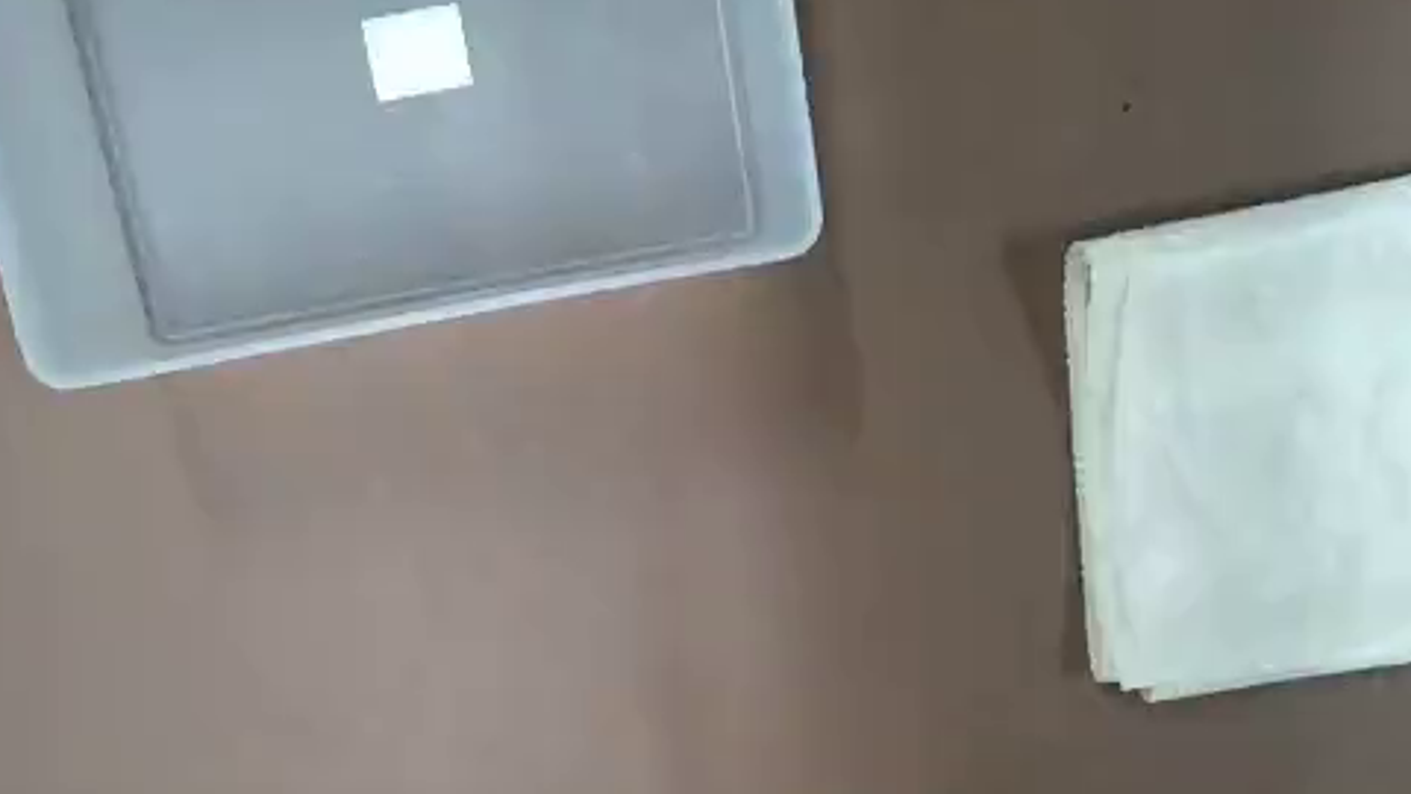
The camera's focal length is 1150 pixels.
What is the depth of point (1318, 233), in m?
0.537
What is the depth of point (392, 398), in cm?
55.8
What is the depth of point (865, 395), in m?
0.561
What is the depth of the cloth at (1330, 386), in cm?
58.4
